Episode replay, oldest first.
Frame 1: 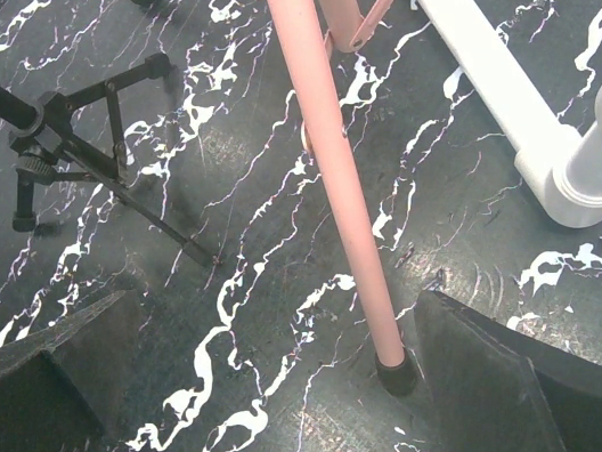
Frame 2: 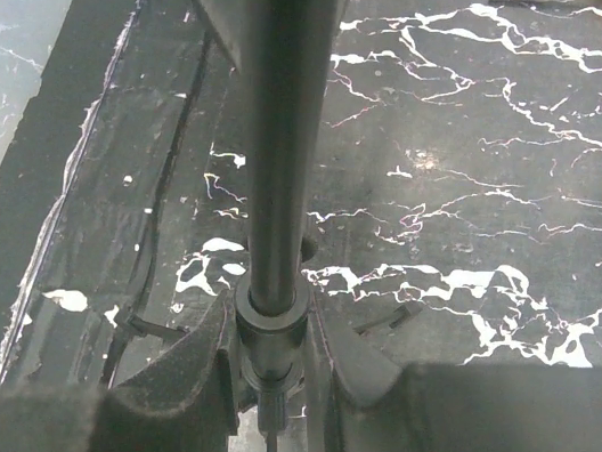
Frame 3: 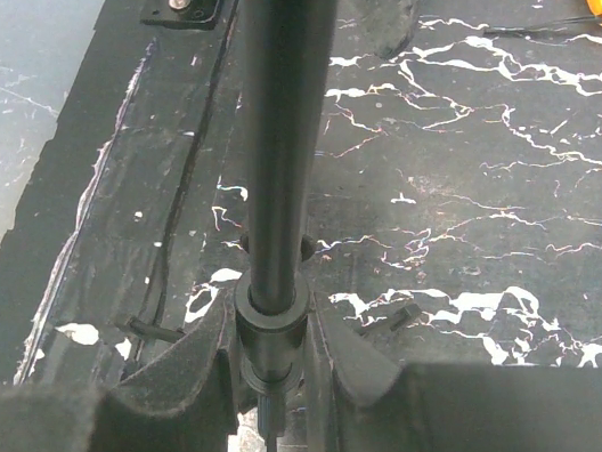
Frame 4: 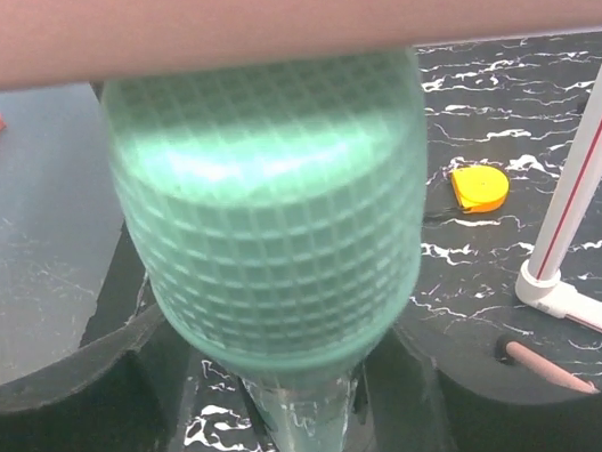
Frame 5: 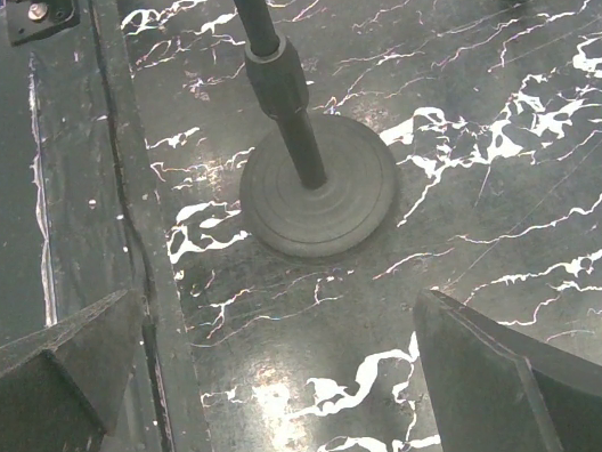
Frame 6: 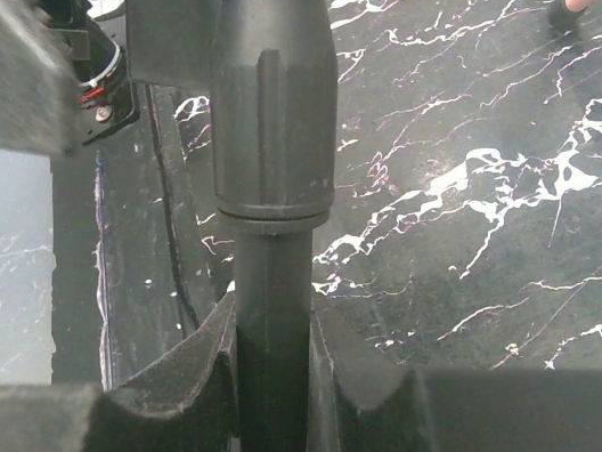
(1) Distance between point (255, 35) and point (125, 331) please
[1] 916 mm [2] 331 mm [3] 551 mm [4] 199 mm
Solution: 2
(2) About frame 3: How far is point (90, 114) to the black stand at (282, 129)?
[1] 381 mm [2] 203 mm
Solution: 1
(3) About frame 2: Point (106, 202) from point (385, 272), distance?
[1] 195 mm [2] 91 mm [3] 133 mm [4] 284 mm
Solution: 1
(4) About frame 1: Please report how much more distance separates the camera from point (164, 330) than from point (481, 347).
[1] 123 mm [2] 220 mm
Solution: 2
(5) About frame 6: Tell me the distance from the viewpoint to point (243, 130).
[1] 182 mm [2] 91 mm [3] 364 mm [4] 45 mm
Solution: 2
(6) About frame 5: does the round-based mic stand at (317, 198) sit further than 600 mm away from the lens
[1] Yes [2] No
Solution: 2
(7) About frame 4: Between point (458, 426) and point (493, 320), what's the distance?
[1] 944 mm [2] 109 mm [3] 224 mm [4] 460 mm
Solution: 4
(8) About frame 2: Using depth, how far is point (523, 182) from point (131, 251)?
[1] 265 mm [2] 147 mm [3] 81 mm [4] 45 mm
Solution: 1
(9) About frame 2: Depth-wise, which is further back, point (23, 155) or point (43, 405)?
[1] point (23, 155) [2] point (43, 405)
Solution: 1
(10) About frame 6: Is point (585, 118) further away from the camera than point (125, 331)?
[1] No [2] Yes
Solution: 1
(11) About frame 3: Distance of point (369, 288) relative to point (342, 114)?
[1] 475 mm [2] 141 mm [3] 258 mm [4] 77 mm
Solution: 2
